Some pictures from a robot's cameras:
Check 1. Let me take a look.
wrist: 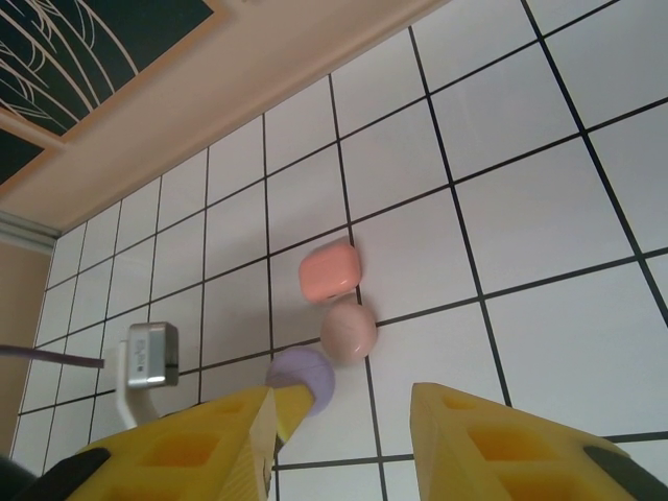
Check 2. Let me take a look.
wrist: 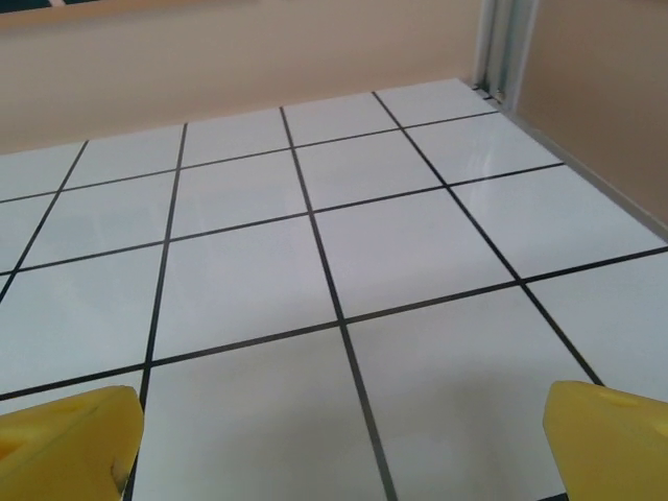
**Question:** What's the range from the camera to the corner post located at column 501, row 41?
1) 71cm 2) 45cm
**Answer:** 2) 45cm

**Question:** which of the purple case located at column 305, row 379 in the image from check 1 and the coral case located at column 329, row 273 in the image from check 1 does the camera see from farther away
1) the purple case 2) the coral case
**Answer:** 2) the coral case

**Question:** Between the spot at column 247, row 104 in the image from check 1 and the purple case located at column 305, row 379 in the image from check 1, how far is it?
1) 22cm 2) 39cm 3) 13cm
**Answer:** 2) 39cm

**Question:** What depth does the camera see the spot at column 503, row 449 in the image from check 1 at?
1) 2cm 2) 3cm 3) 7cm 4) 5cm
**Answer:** 3) 7cm

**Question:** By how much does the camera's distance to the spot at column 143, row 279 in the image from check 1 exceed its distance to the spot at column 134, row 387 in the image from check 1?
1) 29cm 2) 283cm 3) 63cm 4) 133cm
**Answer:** 1) 29cm

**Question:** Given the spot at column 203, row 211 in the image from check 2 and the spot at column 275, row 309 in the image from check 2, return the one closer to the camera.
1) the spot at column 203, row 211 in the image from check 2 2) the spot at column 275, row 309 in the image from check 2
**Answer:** 2) the spot at column 275, row 309 in the image from check 2

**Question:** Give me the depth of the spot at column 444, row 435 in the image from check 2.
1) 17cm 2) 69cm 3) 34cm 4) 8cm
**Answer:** 1) 17cm

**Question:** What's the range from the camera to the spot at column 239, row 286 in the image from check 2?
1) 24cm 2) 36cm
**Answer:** 1) 24cm

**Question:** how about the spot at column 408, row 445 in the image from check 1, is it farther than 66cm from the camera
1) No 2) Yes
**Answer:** 1) No

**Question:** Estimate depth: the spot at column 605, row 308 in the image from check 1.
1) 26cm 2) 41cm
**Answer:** 1) 26cm

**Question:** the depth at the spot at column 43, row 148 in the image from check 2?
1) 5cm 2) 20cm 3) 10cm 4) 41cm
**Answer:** 4) 41cm

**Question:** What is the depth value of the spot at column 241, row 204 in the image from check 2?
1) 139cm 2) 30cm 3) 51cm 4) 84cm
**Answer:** 2) 30cm

